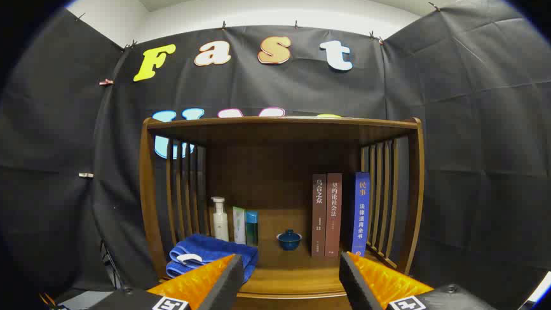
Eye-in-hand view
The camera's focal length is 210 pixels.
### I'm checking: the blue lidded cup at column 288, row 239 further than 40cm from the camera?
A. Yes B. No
A.

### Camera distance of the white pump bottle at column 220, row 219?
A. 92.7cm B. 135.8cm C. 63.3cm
C.

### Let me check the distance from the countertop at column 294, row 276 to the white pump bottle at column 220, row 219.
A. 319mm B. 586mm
A.

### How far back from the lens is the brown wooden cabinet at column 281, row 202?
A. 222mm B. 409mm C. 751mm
C.

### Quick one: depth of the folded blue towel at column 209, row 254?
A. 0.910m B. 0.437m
B.

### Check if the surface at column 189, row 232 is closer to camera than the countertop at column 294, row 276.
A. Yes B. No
B.

